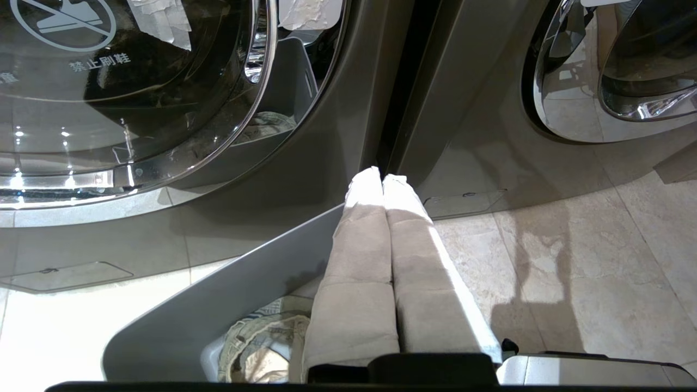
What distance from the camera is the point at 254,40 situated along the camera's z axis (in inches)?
10.76

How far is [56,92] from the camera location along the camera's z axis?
0.893ft

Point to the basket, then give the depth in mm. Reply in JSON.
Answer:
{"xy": [218, 310], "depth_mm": 528}

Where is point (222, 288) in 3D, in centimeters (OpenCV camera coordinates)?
(-16.8, 11.5, 47.2)

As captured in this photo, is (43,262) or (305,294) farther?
(305,294)

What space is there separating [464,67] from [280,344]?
1.757ft

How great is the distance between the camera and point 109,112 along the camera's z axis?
30.7cm

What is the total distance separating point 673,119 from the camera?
508mm

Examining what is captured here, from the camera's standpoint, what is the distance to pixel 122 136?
336 mm

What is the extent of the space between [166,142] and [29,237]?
23.5cm

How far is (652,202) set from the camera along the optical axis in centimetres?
85.0

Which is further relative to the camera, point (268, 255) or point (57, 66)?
point (268, 255)

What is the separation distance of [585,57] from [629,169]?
0.535m

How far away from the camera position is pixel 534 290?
29.42 inches

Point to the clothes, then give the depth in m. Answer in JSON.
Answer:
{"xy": [256, 349], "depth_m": 0.623}

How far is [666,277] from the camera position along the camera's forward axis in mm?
776

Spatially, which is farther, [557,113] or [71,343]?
[71,343]

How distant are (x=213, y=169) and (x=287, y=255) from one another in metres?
0.169

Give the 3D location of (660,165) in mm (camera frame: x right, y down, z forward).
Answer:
(766, -90, 862)
